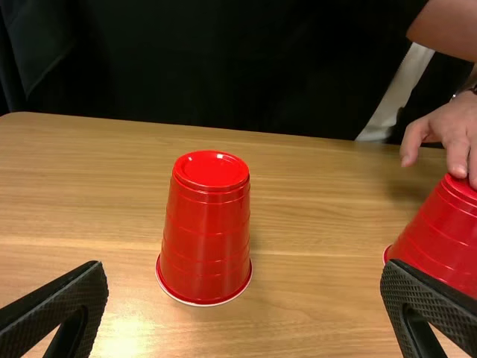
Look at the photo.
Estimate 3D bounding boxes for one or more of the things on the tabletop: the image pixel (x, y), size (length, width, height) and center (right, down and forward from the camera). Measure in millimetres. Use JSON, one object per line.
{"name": "red plastic cup", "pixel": [203, 259], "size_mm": [71, 69, 113], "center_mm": [-26, 47, 251]}

